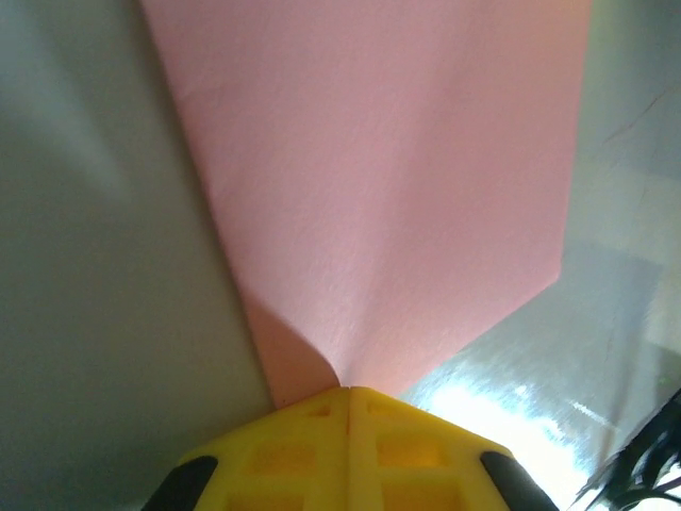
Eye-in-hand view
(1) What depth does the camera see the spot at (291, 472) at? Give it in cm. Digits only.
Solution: 6.9
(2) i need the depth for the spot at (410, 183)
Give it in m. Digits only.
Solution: 0.082
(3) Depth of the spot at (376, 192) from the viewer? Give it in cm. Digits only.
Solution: 7.7
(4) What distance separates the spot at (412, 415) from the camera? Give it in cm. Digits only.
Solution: 7.6
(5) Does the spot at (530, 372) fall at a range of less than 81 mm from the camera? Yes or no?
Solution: No.
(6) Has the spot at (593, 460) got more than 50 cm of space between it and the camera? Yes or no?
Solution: No.
